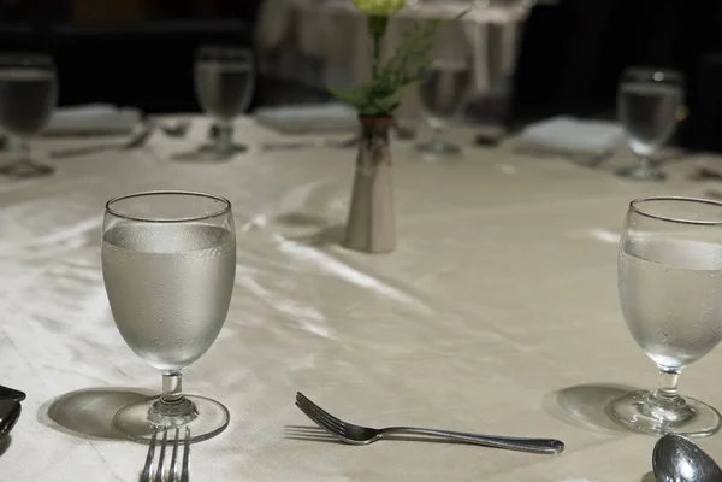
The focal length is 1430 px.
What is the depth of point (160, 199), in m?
1.04
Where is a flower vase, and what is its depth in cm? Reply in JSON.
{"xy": [372, 190], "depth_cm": 139.1}
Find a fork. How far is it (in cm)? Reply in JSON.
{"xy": [373, 435], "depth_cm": 99.2}
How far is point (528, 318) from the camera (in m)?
1.22
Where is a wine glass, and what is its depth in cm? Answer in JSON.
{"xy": [170, 297], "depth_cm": 96.2}
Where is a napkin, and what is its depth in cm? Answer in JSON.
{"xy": [572, 139], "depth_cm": 191.7}
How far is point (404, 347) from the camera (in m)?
1.15
